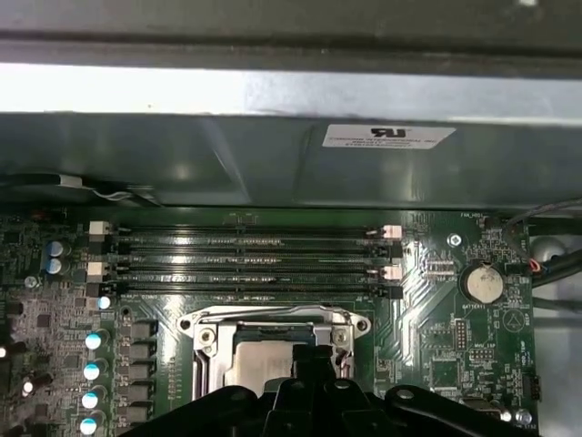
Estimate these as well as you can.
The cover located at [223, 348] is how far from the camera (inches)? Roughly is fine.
about 7 inches
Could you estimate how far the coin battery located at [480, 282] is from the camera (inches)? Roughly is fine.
about 8 inches
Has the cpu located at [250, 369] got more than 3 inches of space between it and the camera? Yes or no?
yes
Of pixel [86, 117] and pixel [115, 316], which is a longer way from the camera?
pixel [115, 316]
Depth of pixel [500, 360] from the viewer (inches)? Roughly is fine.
about 8 inches
